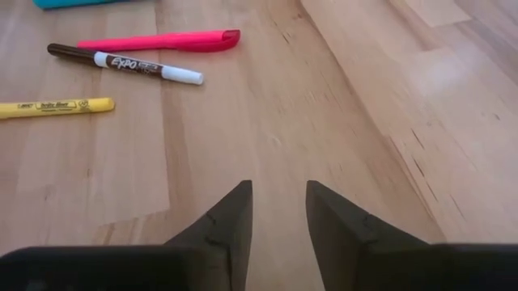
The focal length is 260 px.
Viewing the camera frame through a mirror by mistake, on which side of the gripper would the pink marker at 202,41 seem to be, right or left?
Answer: Right.
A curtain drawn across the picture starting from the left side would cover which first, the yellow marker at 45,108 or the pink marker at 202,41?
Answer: The yellow marker.
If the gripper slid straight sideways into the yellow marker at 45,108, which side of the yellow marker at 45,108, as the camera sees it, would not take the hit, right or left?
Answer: Left.
